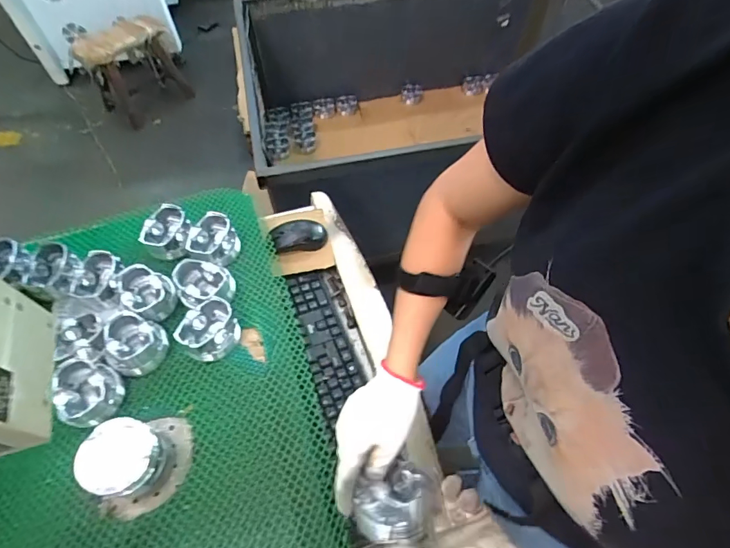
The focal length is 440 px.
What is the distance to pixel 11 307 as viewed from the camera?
0.971 feet

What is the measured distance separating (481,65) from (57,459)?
5.748ft

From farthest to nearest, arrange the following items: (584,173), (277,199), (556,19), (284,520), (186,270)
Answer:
(556,19), (277,199), (186,270), (284,520), (584,173)

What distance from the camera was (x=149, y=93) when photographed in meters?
1.949

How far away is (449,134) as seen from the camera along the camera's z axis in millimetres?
1603

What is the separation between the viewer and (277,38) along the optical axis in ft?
4.620

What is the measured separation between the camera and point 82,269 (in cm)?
67.8

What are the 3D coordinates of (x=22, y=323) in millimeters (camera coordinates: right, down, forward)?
(-234, 34, 303)

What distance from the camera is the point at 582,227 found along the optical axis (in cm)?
25.8

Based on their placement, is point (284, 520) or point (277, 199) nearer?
point (284, 520)

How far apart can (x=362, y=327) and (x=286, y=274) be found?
170 mm

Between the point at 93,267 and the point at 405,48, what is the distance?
1.326m

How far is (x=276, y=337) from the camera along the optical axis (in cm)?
66.8

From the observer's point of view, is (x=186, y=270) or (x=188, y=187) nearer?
(x=186, y=270)

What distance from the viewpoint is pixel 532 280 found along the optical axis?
0.281 metres

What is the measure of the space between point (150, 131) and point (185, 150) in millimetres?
201

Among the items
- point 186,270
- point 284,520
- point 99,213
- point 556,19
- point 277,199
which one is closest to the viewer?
point 284,520

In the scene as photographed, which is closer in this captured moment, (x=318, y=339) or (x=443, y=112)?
(x=318, y=339)

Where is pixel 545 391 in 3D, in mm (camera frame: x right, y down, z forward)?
(112, 73, 270)

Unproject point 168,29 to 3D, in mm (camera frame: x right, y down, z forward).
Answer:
(-835, -1038, 1851)

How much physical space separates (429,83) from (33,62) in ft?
6.046

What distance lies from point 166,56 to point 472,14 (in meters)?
1.321

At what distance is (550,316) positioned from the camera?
26.6 cm
